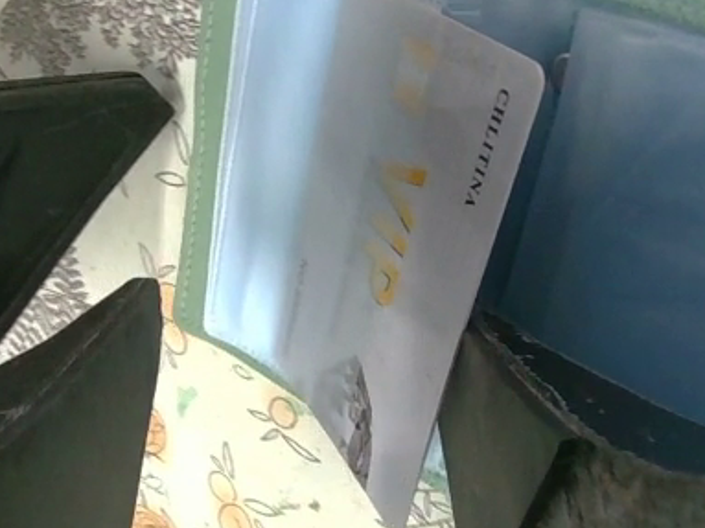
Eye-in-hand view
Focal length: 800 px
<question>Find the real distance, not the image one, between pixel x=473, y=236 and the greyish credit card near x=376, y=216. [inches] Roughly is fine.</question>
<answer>about 1 inch</answer>
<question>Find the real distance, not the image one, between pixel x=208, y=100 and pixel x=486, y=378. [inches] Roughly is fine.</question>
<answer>about 4 inches</answer>
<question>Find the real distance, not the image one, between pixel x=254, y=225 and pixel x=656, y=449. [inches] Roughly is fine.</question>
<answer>about 5 inches</answer>
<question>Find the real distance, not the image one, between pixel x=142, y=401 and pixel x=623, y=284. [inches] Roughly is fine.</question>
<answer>about 3 inches</answer>
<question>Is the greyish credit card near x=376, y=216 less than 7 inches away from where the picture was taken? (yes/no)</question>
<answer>yes</answer>
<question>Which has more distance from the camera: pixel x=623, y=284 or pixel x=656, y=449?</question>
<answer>pixel x=623, y=284</answer>
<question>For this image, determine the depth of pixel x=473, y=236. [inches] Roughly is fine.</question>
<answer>about 5 inches</answer>
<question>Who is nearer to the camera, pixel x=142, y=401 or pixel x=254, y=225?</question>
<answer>pixel x=142, y=401</answer>
